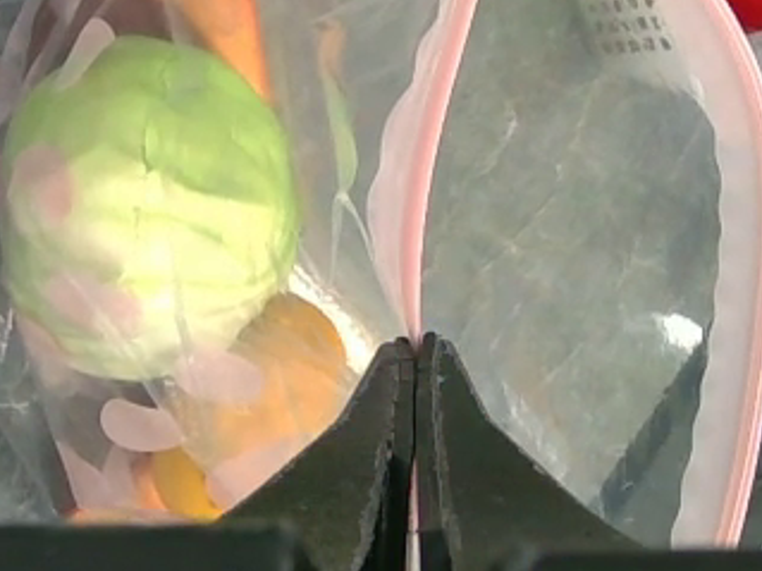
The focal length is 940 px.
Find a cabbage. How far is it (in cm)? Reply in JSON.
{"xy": [151, 199], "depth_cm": 24.5}
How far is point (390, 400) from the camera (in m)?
0.118
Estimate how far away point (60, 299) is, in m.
0.248
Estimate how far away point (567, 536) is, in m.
0.078
